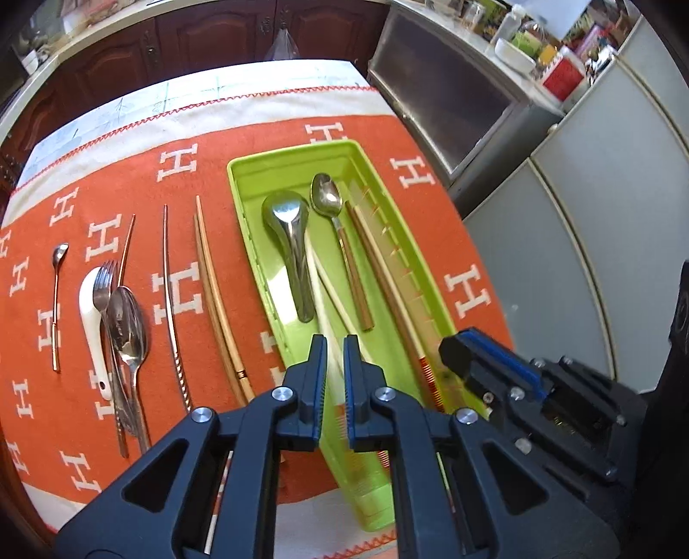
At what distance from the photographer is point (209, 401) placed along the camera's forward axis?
0.536ft

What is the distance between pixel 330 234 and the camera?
0.757ft

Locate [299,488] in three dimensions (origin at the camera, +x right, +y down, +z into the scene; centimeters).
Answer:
(-2.9, 16.6, 15.0)

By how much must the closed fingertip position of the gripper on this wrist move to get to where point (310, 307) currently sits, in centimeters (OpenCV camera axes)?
(-2.0, -0.7, 7.0)

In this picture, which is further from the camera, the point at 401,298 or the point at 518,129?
the point at 518,129

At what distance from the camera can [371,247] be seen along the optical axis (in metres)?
0.23

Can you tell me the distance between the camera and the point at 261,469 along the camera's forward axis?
46 mm

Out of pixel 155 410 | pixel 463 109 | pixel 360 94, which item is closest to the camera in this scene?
pixel 155 410

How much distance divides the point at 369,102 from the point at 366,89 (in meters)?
0.04

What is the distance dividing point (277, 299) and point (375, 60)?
0.98 metres

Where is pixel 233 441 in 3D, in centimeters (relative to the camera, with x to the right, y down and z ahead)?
(-3.0, 4.9, 6.1)

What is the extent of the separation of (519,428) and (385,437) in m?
0.05

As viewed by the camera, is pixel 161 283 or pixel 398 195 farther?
pixel 398 195

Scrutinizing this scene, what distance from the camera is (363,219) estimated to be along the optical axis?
0.24 meters

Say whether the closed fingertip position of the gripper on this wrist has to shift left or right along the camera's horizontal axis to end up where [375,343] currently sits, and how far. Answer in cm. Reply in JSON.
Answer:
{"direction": "right", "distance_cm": 3.1}

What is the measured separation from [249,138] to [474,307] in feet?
0.98

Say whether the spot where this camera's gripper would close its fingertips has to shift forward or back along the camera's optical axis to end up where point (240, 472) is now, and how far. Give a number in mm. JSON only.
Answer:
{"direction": "back", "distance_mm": 86}

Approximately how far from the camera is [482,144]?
19.81 inches

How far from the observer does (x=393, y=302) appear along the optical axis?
8.42 inches

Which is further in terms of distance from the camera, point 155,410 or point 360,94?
point 360,94

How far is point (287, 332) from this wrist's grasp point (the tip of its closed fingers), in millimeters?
75

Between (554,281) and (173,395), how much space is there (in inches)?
25.10

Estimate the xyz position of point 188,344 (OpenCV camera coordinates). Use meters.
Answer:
(-0.114, 0.057, 0.176)

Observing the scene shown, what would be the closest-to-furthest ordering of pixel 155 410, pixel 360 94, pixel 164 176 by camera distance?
pixel 155 410, pixel 164 176, pixel 360 94

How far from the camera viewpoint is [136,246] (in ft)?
0.63

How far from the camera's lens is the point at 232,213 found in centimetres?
22.2

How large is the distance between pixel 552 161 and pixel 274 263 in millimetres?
551
